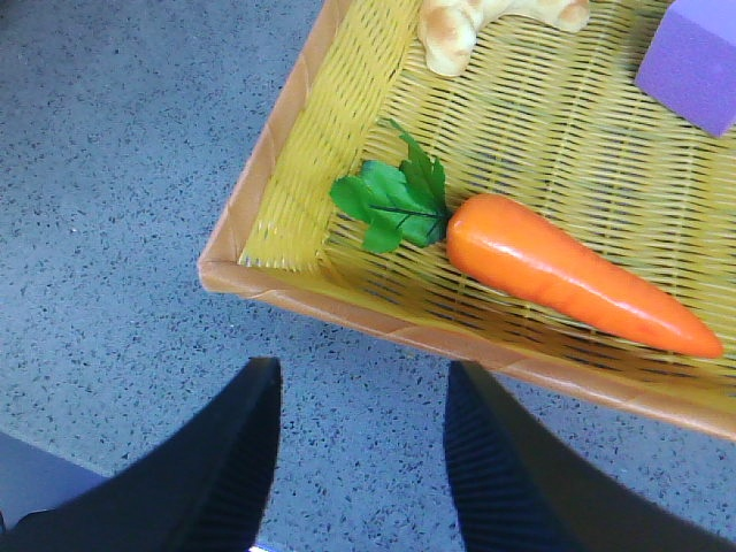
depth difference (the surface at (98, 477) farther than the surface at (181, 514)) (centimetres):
20
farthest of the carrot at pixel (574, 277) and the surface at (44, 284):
surface at (44, 284)
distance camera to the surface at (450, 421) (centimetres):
11
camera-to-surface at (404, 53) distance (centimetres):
34
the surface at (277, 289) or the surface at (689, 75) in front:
surface at (277, 289)
